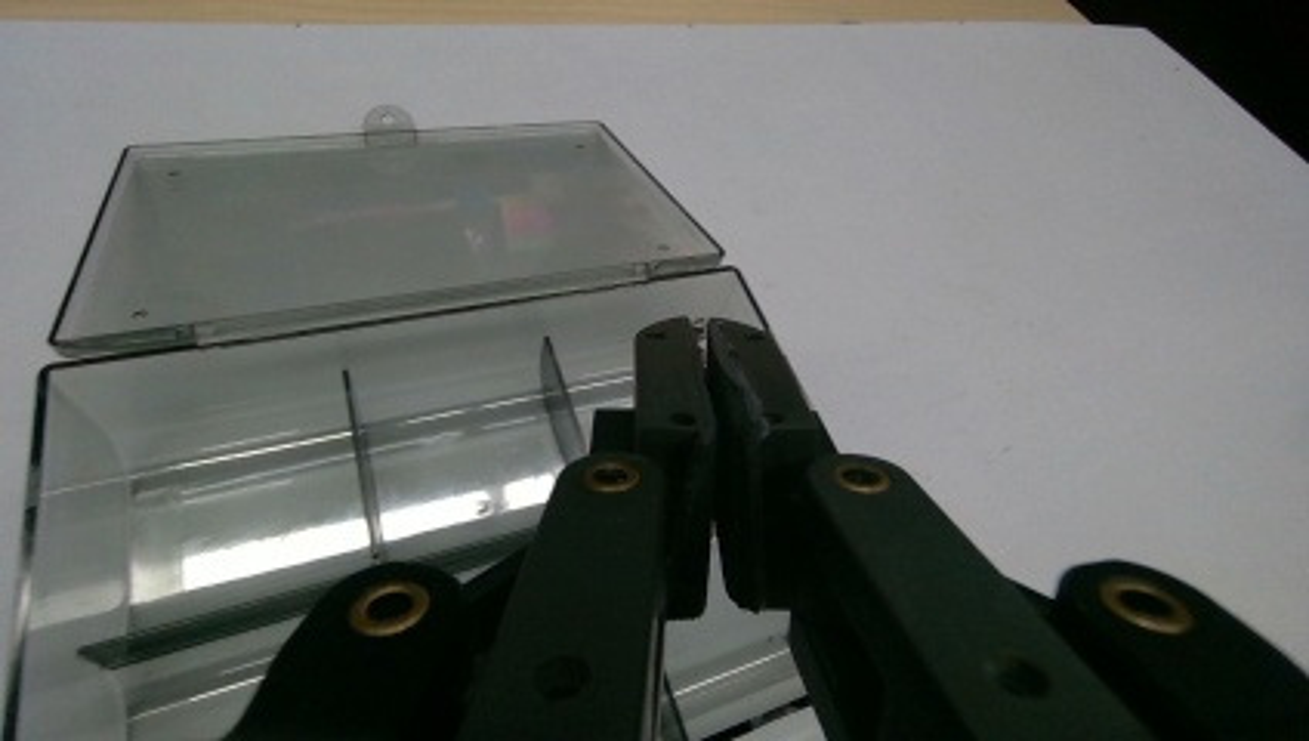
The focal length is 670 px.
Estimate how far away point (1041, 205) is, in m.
0.352
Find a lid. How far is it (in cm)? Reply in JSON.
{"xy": [384, 223], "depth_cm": 24.5}
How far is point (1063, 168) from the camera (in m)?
0.377
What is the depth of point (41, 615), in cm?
12.9
